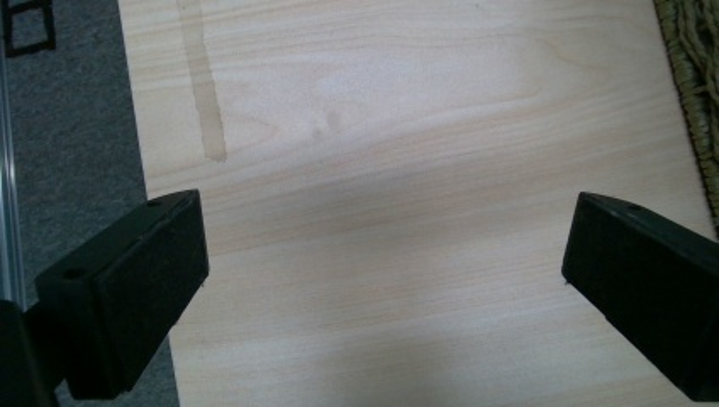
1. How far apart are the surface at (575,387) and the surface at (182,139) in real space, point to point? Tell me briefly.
Roughly 19.6 centimetres in a straight line.
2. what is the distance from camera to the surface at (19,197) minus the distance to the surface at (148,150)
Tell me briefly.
Roughly 63.5 centimetres farther from the camera.
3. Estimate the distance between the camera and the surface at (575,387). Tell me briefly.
About 15.1 centimetres.
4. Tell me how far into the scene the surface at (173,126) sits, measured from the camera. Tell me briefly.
15.9 centimetres, roughly.
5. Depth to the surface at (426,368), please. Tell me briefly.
Close to 15.2 centimetres.
